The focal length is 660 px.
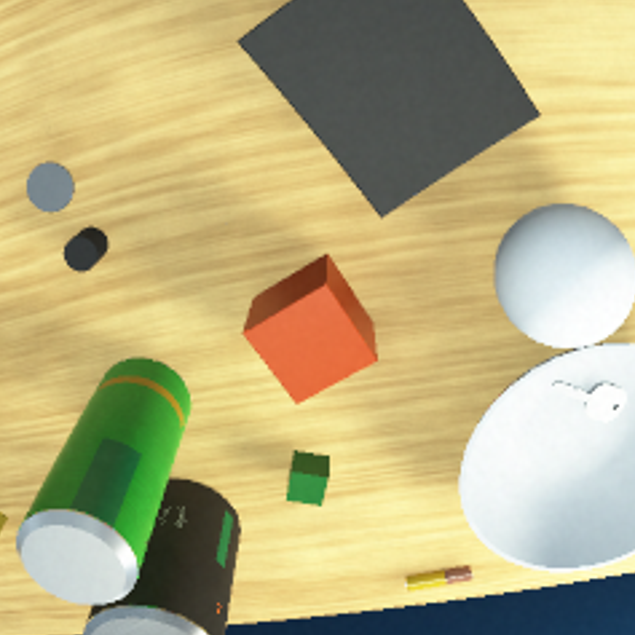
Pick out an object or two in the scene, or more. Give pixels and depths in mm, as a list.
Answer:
- cap [87, 250]: 306 mm
- ball [566, 274]: 257 mm
- can [105, 486]: 247 mm
- cube [309, 478]: 353 mm
- bowl [588, 467]: 365 mm
- box [389, 71]: 239 mm

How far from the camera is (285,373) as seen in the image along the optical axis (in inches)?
11.85

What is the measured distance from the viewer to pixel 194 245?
0.323 metres

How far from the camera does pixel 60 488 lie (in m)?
0.241

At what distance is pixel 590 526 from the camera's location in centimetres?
36.2

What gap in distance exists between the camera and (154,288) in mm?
332

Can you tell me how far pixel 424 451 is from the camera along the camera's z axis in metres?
0.369

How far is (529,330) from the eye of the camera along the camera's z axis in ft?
0.923
